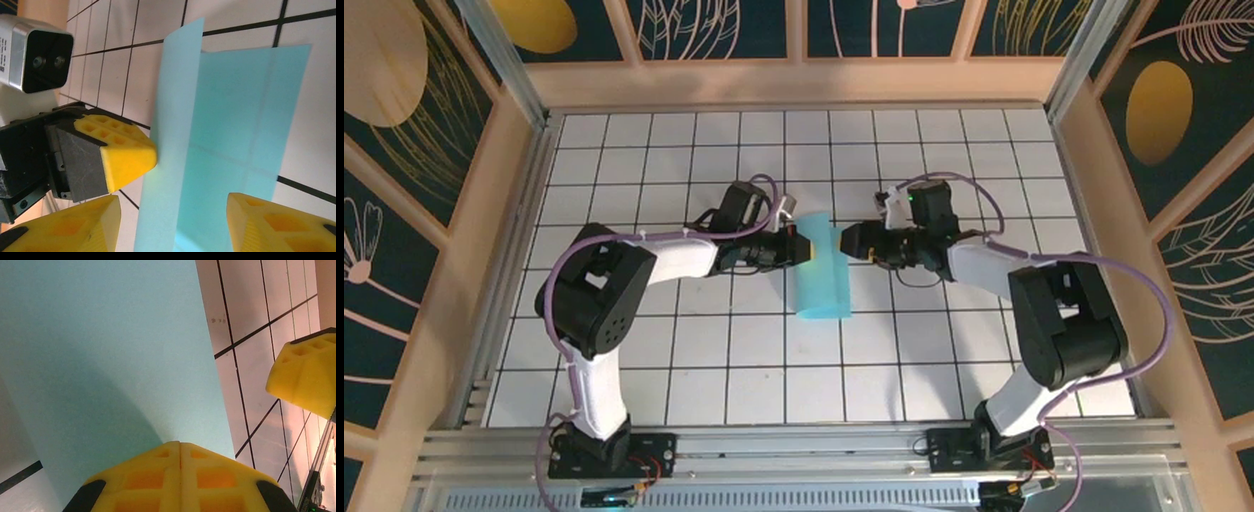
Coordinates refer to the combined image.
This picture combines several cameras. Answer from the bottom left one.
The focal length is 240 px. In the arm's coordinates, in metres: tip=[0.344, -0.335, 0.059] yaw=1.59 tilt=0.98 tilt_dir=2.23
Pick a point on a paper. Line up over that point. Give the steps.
Paper: pixel (102, 323)
Where the gripper would land: (107, 436)
Error right in the image ≈ -0.005 m
Error up in the image ≈ 0.058 m
Image right, in the arm's axes = (cos(yaw), sin(yaw)) = (cos(1.59), sin(1.59)) = (-0.019, 1.000)
Image up, in the arm's axes = (-sin(yaw), cos(yaw)) = (-1.000, -0.019)
Move = error right * image right + error up * image up = -0.005 * (-0.019, 1.000) + 0.058 * (-1.000, -0.019) = (-0.058, -0.006) m
Target = tip + move = (0.344, -0.335) + (-0.058, -0.006) = (0.286, -0.341) m
Length of the move = sqrt((-0.058)^2 + (-0.006)^2) = 0.058 m
Lined up already (within 0.02 m)? 0.058 >= 0.02, so no
